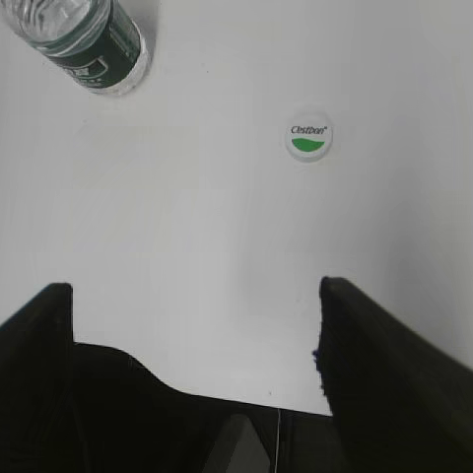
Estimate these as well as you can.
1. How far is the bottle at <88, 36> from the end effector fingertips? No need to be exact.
roughly 0.22m
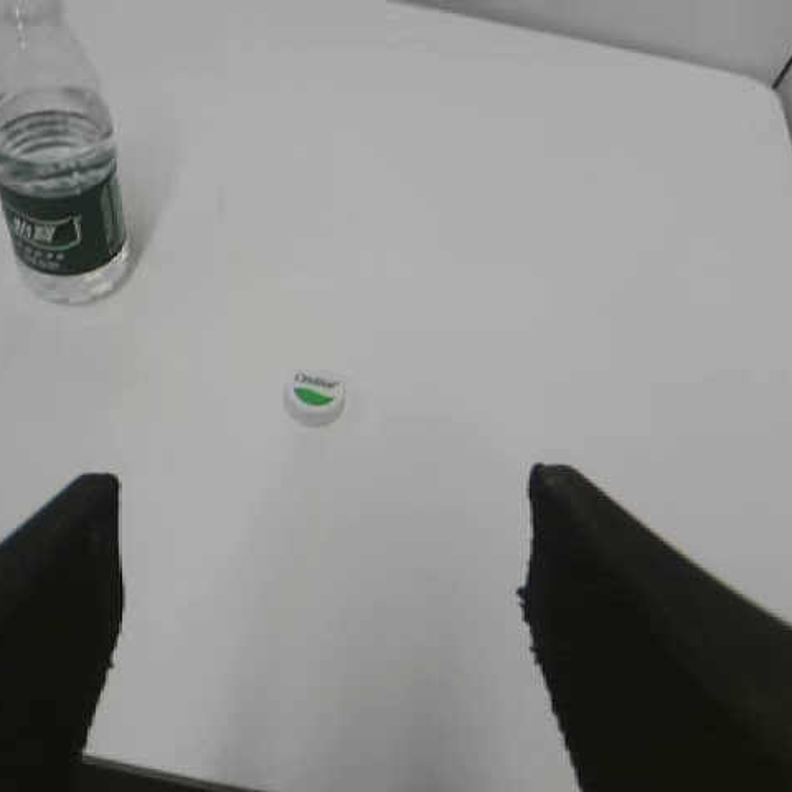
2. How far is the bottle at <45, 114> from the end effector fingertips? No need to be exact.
roughly 0.31m
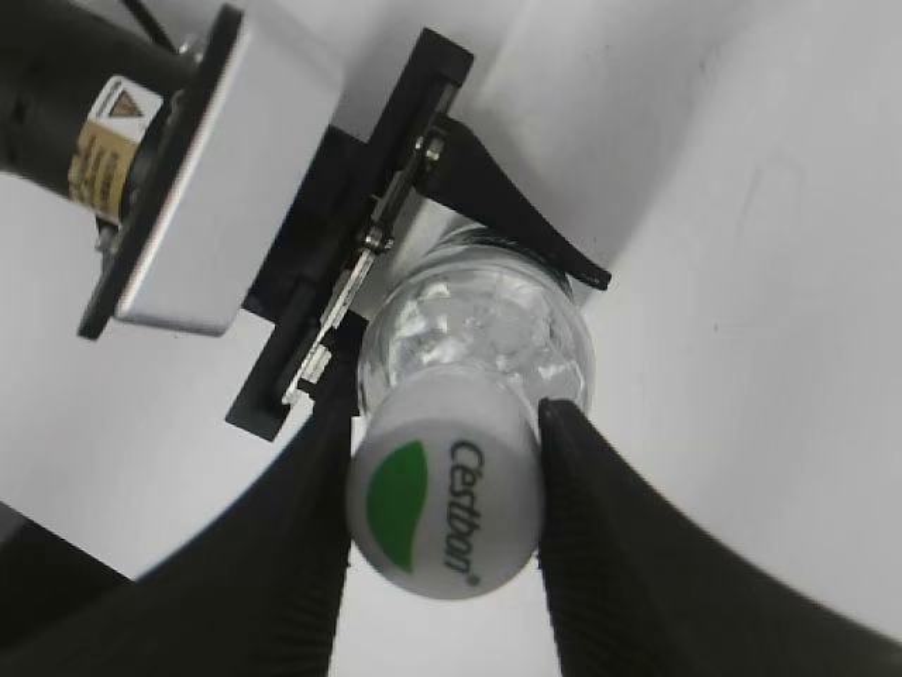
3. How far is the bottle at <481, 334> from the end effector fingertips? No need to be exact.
roughly 0.04m
